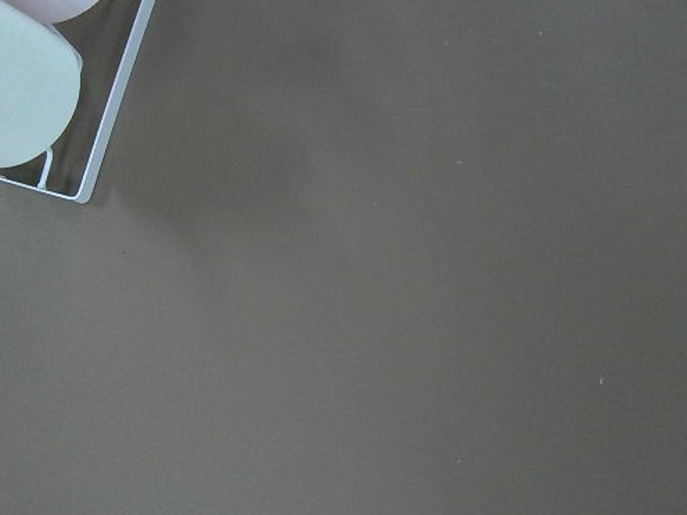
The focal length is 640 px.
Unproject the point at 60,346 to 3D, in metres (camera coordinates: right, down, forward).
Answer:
(-0.171, 0.054, 0.384)

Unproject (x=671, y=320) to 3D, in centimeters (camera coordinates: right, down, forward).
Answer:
(18.2, 3.5, 36.6)

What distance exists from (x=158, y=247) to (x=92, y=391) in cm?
9.4

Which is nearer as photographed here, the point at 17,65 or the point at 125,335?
the point at 17,65

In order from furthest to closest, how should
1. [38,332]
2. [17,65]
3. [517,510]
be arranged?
[38,332] → [517,510] → [17,65]

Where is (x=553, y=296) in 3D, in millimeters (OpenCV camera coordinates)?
(119, 22, 371)

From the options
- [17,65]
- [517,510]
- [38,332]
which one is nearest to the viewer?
[17,65]

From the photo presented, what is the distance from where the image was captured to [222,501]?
0.371m

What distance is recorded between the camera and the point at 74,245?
1.277 ft

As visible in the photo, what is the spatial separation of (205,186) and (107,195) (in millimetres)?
62

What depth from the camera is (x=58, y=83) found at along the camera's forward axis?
30.1 cm

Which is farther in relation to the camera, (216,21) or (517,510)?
(216,21)

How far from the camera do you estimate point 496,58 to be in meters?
0.385

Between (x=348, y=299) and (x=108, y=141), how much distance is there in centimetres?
17.8

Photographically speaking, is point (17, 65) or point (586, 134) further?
point (586, 134)

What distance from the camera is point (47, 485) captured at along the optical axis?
377 millimetres

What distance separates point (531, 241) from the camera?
37.4cm

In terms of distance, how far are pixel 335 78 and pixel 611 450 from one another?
0.265 metres

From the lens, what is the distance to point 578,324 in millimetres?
369

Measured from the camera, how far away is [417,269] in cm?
37.7

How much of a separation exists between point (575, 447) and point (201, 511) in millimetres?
213

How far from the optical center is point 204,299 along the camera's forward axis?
0.382 m

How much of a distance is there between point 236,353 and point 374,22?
0.217 meters
